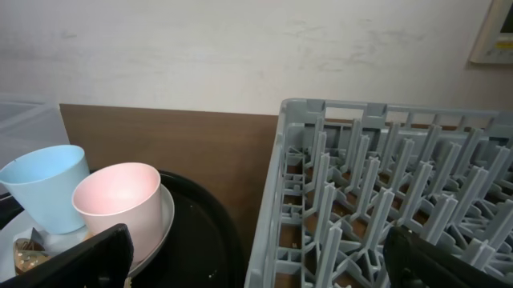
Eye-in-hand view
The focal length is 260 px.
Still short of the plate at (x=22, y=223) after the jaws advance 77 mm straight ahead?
yes
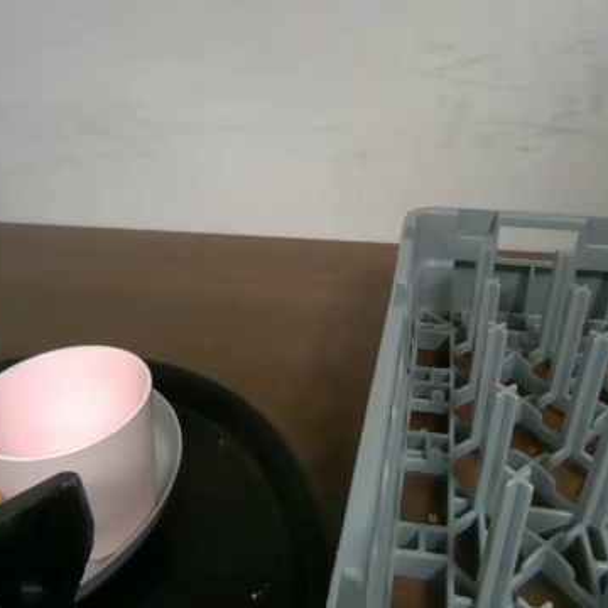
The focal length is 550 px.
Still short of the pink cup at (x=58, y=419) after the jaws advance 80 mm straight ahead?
yes
